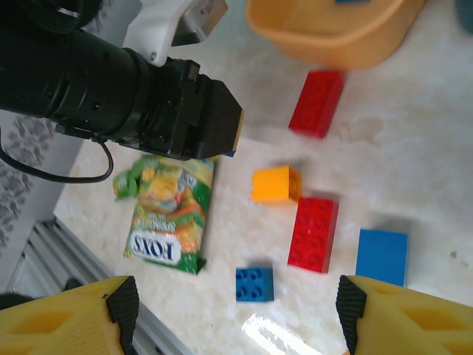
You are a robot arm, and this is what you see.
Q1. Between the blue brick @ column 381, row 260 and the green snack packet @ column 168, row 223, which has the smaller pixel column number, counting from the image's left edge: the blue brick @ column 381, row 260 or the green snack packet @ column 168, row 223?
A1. The green snack packet.

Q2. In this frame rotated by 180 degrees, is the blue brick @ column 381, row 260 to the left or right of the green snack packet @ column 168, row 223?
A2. Left.

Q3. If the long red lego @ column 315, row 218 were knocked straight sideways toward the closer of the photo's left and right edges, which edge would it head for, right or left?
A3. Right.

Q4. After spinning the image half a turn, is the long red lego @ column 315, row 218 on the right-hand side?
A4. No.

